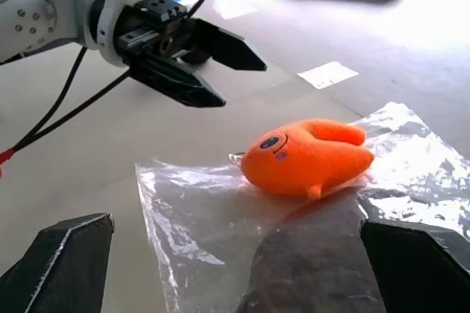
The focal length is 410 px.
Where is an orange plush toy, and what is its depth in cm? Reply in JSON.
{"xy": [311, 156], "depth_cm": 30.0}
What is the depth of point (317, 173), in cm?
29.9
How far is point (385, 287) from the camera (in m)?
0.092
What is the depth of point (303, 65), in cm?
50.7
